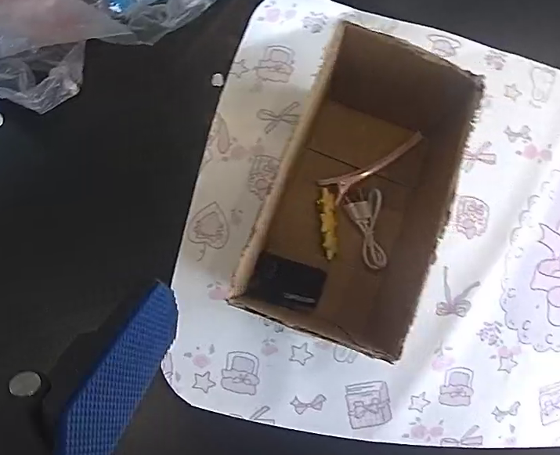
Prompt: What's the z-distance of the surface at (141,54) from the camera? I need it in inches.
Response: Depth: 16.9 in.

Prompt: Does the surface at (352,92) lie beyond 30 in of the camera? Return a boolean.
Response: false

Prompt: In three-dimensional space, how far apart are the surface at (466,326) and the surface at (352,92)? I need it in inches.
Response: Best guess: 9.1 in.

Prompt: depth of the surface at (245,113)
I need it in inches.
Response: 16.7 in, roughly.

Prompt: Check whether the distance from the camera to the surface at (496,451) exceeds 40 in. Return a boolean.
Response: false

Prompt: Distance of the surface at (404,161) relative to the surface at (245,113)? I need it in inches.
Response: approx 5.9 in

